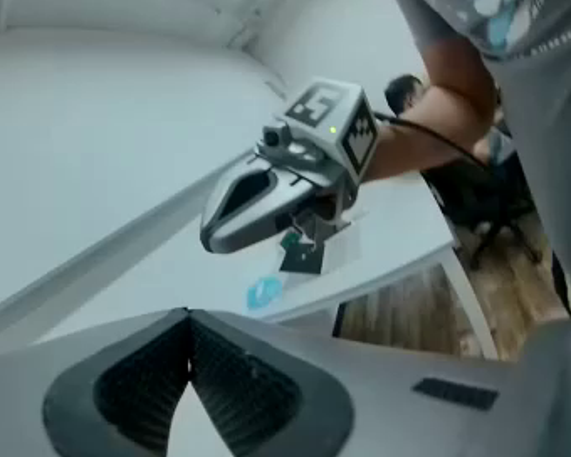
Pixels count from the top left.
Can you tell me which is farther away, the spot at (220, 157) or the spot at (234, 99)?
Of the spot at (220, 157) and the spot at (234, 99), the more distant from the viewpoint is the spot at (234, 99).

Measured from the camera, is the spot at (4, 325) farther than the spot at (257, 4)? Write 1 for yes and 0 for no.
0

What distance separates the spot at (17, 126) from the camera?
In camera coordinates, the spot at (17, 126) has a depth of 584 millimeters.

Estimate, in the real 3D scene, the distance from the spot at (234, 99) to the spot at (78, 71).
The segment joining the spot at (234, 99) and the spot at (78, 71) has a length of 1338 millimeters.

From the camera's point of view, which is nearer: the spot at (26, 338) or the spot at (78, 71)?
Of the spot at (26, 338) and the spot at (78, 71), the lower depth value goes to the spot at (26, 338).

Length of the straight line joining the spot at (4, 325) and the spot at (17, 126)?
Measured point to point, the spot at (4, 325) and the spot at (17, 126) are 809 millimeters apart.

